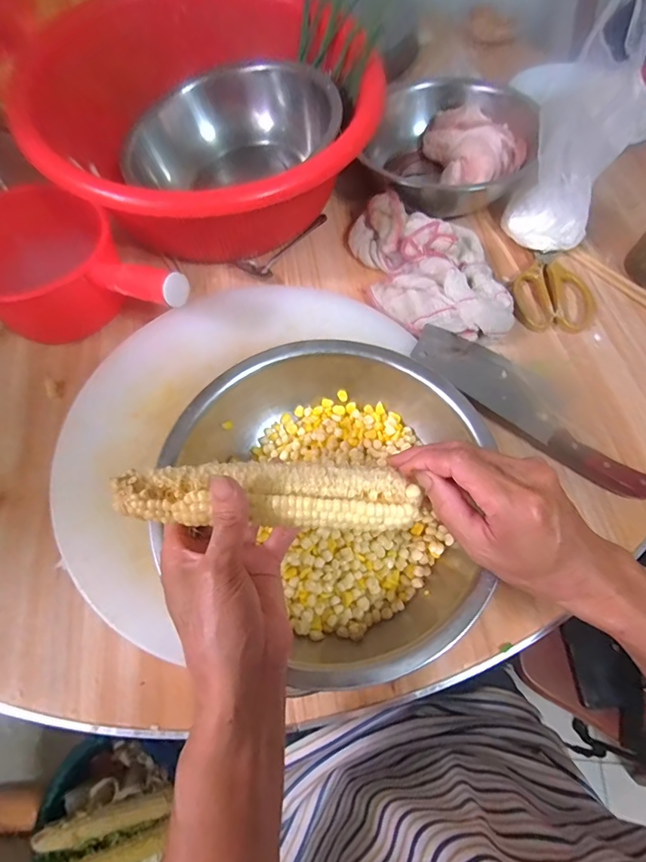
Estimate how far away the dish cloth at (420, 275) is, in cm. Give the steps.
Endpoints: (347, 235), (514, 317)
True size ≈ 23.3 cm
Size in the image = √((514 - 347)² + (317 - 235)²) = 186 px
Focal length ≈ 430 px
Distance = focal length · true size / size in the image = 430 · 23.3 / 186 = 53.9 cm
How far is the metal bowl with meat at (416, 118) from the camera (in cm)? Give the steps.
Endpoints: (359, 156), (536, 156)
True size ≈ 25.6 cm
Size in the image = 536 - 359 = 177 px
Distance = focal length · true size / size in the image = 430 · 25.6 / 177 = 62.2 cm
